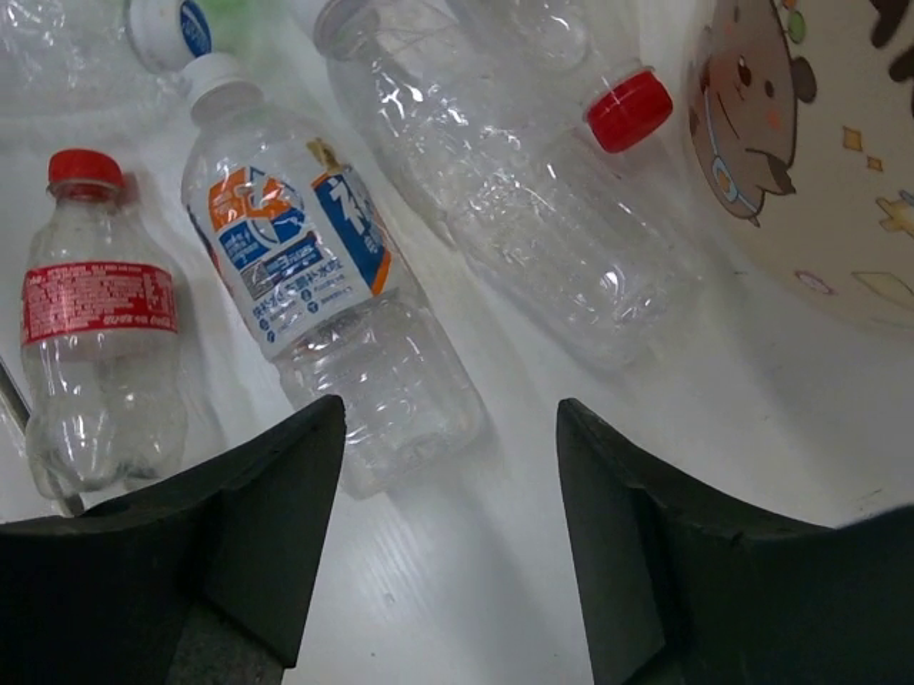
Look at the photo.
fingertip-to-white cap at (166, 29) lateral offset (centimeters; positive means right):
-12.5
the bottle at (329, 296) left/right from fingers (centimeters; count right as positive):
-4.7
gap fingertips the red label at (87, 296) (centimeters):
18.1
